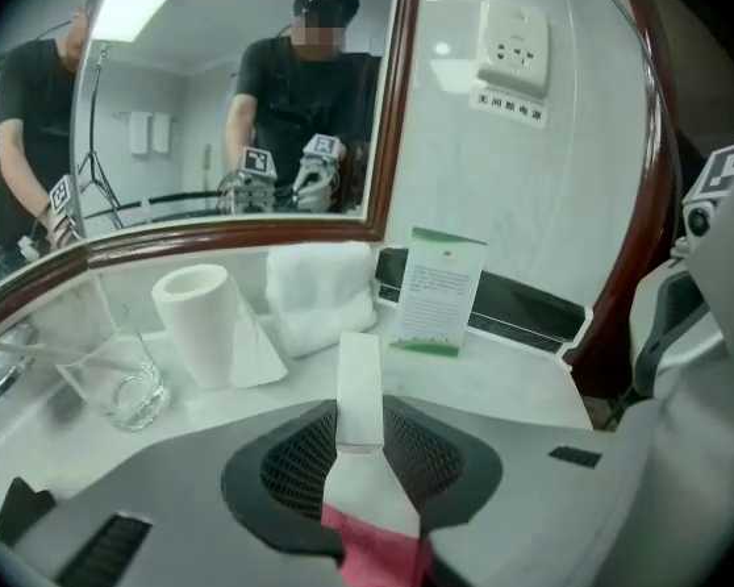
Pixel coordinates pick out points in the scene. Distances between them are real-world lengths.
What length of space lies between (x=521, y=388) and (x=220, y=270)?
0.36m

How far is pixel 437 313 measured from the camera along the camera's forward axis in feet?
0.76

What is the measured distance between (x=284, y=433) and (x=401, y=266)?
0.26m

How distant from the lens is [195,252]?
16.7cm

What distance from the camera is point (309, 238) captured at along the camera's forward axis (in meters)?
0.23

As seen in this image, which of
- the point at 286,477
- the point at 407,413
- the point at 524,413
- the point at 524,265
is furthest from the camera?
the point at 524,265

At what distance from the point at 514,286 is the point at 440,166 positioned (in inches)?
7.64

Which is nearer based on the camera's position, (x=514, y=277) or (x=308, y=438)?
(x=308, y=438)

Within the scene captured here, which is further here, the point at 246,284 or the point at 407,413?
the point at 246,284

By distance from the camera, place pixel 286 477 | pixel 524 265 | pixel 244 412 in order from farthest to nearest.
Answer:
pixel 524 265, pixel 244 412, pixel 286 477

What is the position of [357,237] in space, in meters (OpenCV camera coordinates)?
(-0.013, -0.076, 0.262)

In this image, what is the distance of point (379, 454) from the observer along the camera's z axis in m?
0.14

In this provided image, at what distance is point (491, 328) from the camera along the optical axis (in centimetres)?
28.5

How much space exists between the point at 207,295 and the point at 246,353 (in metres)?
0.06

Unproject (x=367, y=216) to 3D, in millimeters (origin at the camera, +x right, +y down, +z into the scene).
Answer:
(1, -107, 264)

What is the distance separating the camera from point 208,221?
16.9cm

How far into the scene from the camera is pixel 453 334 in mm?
237

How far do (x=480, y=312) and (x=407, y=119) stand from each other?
29.4 centimetres

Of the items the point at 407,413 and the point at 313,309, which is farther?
the point at 313,309

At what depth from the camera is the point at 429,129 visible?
0.688 feet

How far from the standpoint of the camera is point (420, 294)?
22.9cm

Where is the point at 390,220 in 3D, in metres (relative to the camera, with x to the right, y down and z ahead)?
(0.034, -0.107, 0.280)
